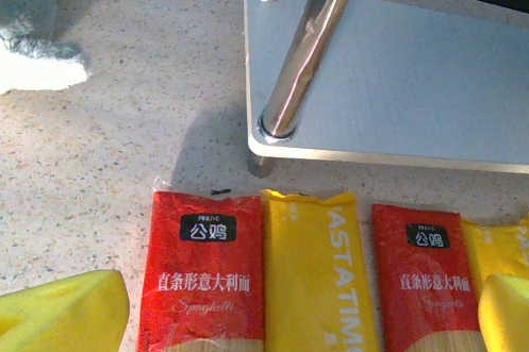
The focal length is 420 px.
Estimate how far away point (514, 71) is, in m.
0.446
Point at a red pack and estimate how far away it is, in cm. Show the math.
Position in the image: (201, 328)
Opposite edges: (143, 295), (262, 295)
Size in pixels = 262 - 143 = 119 px
True size: about 8.0 cm
Depth = focal length * true size / size in pixels = 420 * 8.0 / 119 = 28.2 cm
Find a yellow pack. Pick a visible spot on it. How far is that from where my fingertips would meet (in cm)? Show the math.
Where the fingertips would meet: pixel (302, 296), depth: about 9.3 cm
Yellow pack: pixel (321, 336), depth: about 28.5 cm
Ahead = object depth - fingertip depth = 28.5 - 9.3 = 19.2 cm
Right of the fingertips: about 1.6 cm
Down from the fingertips: about 9.9 cm
Straight-line distance = sqrt(ahead^2 + right^2 + down^2) = sqrt(19.2^2 + 1.6^2 + 9.9^2) = 21.7 cm
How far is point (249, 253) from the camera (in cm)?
29.9
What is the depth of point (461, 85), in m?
0.409
